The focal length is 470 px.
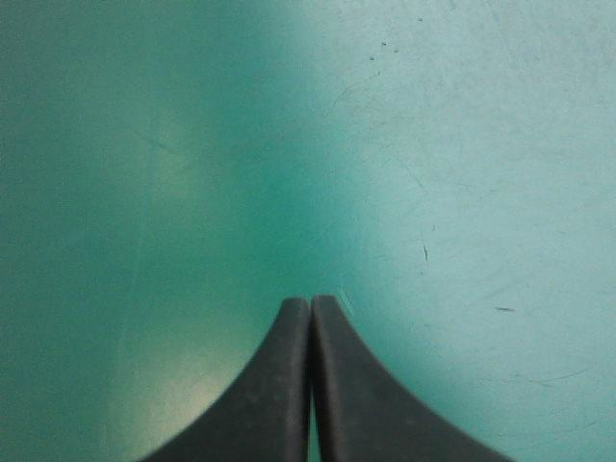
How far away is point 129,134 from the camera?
347 millimetres

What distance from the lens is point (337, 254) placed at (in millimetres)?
287

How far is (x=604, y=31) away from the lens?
0.960 ft

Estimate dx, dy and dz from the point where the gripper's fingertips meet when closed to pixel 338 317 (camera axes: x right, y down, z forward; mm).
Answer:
(6, -8, -16)

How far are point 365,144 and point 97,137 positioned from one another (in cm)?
19.7

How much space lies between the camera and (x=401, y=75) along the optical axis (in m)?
0.313

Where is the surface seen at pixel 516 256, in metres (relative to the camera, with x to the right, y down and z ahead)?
(0.117, 0.027, 0.265)

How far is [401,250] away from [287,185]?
8.4cm

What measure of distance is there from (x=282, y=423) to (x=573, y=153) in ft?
0.877

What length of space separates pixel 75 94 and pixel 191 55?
0.096 m

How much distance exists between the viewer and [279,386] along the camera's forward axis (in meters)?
0.078

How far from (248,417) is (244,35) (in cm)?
32.4

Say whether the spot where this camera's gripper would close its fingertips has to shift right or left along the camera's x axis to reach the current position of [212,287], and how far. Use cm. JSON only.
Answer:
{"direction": "left", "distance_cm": 5.9}

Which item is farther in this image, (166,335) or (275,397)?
(166,335)

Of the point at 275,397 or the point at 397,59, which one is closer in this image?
the point at 275,397

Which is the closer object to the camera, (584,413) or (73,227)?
(584,413)

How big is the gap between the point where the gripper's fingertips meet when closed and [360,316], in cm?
15.9

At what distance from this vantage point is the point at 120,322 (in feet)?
1.002

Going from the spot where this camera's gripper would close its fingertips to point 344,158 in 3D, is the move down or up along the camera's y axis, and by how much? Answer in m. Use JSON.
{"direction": "up", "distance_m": 0.063}

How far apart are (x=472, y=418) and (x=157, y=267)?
0.205 metres

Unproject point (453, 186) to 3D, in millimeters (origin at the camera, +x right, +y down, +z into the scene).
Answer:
(89, -13, 284)

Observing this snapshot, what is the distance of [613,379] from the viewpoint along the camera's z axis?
23.7 cm

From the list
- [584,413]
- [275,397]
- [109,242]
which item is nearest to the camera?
[275,397]

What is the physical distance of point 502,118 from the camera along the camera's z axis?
29.0cm

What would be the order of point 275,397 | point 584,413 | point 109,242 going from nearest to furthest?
point 275,397 → point 584,413 → point 109,242

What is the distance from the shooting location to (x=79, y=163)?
34.9cm

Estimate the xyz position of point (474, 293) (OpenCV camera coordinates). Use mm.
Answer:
(93, 47, 264)
